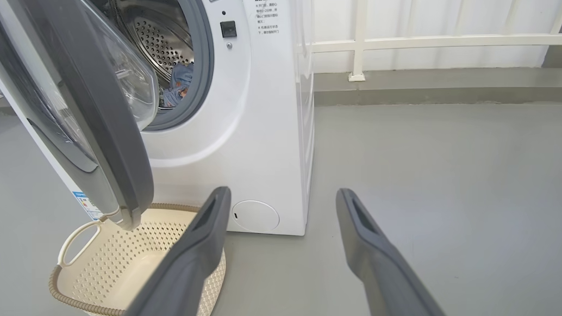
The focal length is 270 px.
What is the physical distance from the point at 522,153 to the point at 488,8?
2.069ft

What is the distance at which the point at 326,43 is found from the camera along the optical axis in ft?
3.71

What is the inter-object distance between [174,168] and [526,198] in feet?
2.75

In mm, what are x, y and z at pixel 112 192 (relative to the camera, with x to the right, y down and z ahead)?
(-152, 31, 237)

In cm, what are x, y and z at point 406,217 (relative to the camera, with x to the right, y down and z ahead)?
(30.0, 14.2, 65.2)

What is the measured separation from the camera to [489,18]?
3.495 ft

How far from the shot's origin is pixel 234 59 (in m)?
0.41

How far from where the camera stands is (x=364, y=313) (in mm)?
477

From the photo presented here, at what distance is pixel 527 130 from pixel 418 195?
0.58 m

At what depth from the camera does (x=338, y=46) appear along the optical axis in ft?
3.72

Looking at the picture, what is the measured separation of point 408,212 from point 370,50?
2.834 feet

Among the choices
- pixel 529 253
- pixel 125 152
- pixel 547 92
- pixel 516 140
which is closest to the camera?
pixel 125 152

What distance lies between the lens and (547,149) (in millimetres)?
823

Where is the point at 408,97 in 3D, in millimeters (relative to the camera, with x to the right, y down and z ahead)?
(567, -268, 1190)

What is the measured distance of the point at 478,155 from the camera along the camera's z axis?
32.69 inches

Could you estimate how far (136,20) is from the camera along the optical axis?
2.195 feet

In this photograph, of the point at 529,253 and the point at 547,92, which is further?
the point at 547,92

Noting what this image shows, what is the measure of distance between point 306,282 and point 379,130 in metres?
0.68

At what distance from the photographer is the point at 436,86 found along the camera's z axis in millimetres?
1152

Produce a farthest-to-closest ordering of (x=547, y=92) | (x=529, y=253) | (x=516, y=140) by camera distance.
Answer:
1. (x=547, y=92)
2. (x=516, y=140)
3. (x=529, y=253)

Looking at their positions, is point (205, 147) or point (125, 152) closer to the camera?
point (125, 152)

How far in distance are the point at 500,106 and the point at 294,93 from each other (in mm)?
1130

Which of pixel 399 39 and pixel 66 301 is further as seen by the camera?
pixel 399 39
